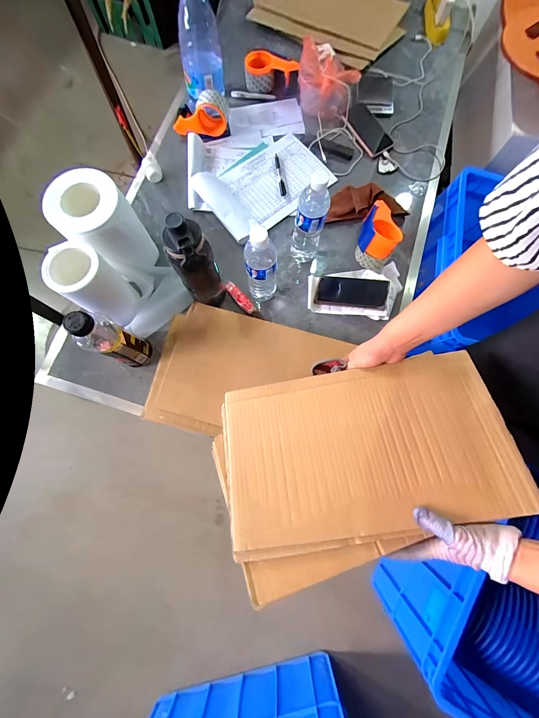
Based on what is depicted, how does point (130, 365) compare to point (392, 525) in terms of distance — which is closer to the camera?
point (392, 525)

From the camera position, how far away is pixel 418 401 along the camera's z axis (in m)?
0.453

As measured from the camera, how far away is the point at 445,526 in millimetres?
365

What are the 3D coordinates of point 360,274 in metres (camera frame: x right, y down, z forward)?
(0.220, -0.204, 0.677)

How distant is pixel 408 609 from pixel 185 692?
2.395 feet

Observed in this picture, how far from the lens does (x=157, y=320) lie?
67.0 cm

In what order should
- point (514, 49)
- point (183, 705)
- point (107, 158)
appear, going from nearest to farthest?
point (514, 49) → point (183, 705) → point (107, 158)

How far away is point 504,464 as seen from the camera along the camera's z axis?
39.4 centimetres

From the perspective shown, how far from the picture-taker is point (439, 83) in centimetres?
84.7

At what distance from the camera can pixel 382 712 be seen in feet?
3.025

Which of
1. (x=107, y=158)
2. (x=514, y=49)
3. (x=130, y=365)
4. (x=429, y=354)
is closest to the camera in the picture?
(x=429, y=354)

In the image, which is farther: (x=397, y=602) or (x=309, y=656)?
(x=309, y=656)

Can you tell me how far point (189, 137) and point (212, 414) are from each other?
74.9cm

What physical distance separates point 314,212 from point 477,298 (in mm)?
339

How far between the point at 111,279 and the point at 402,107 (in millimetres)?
950

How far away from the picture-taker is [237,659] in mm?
891

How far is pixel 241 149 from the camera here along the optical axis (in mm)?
793

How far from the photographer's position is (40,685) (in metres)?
0.909

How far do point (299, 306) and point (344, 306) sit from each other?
106 millimetres

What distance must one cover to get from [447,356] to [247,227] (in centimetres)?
53.9

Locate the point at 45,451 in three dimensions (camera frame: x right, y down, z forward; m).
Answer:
(-0.812, 0.333, 1.016)

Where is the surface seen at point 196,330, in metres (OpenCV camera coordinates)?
(-0.162, -0.063, 0.625)
